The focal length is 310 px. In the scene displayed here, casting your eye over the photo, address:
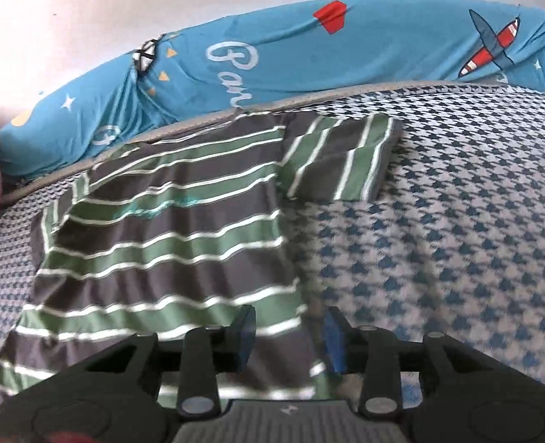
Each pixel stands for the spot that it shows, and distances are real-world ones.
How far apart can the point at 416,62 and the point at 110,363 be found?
1.854 feet

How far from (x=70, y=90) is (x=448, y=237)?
699mm

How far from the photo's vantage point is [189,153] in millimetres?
430

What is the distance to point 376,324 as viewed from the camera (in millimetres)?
211

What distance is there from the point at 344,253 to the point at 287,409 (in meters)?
0.22

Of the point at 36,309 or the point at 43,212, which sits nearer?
the point at 36,309

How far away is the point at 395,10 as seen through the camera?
0.41 metres

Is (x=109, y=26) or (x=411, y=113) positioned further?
(x=109, y=26)

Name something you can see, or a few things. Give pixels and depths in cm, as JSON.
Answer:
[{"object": "blue bolster", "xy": [328, 55], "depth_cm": 45.4}, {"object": "shirt", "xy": [169, 243], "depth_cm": 32.3}]

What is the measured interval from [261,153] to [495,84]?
18.12 inches

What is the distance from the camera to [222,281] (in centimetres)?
26.3

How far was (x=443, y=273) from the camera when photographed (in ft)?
0.73

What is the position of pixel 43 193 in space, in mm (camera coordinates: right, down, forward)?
(-488, -66, 532)

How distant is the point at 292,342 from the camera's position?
0.693 feet

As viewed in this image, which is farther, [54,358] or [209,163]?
[209,163]

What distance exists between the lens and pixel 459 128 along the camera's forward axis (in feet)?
1.15

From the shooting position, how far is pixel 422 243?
0.25 meters

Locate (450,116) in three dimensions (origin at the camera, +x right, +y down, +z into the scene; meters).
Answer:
(0.250, -0.153, 0.374)
